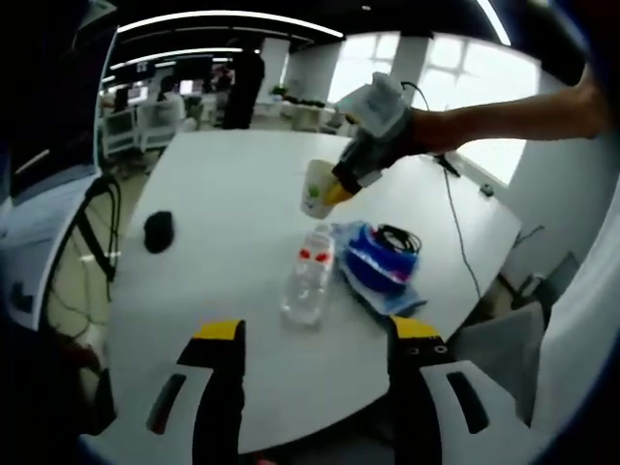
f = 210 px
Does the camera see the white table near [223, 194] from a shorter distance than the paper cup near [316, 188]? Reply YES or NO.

NO.

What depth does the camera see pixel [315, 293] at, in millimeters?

282 mm.

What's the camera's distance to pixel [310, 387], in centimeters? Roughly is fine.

18 cm.

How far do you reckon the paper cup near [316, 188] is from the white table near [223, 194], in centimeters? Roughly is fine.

26 cm.

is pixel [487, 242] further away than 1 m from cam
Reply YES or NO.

NO.

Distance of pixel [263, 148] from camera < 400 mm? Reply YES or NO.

NO.

